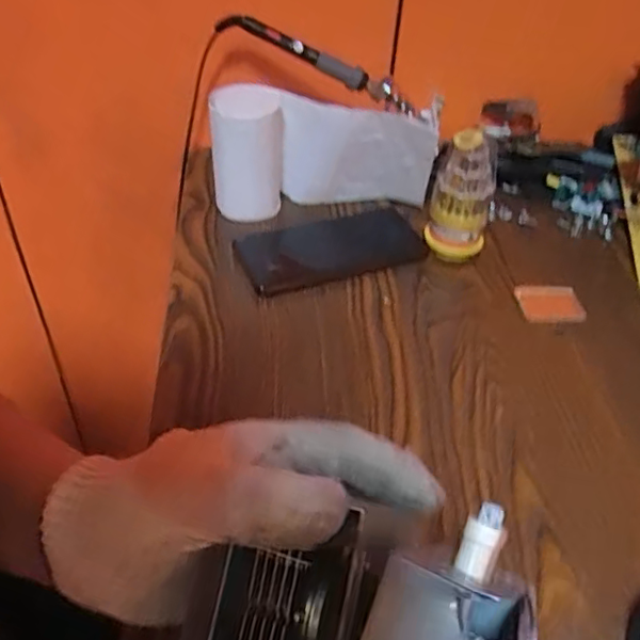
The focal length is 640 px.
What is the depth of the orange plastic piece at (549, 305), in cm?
52.2
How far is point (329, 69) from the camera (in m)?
0.603
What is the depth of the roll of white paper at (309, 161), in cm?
60.7
